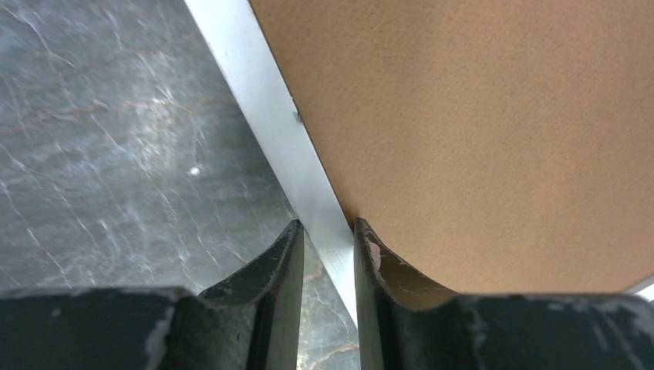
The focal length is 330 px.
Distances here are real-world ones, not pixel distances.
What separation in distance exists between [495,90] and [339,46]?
75 millimetres

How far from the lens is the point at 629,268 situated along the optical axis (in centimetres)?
22.5

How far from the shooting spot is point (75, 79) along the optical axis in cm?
12.1

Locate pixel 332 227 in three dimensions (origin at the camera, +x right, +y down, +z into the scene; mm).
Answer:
(0, 20, 159)

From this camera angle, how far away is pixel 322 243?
0.532 feet

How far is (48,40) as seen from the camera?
11.5 centimetres

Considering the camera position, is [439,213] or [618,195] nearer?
[439,213]

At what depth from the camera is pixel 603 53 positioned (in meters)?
0.16

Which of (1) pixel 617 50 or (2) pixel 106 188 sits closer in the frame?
(2) pixel 106 188

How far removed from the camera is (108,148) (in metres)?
0.13

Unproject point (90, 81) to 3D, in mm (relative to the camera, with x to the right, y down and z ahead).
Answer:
(-90, -39, 122)

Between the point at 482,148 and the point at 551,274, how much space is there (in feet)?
0.36

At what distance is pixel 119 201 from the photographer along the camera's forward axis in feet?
0.46

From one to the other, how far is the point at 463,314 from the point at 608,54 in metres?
0.19

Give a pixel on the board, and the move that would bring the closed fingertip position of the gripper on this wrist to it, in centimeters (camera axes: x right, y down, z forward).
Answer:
[478, 124], offset (7.0, -4.7, 0.6)

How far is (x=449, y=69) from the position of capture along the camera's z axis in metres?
0.14

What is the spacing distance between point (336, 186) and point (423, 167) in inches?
1.65

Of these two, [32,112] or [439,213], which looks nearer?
[32,112]
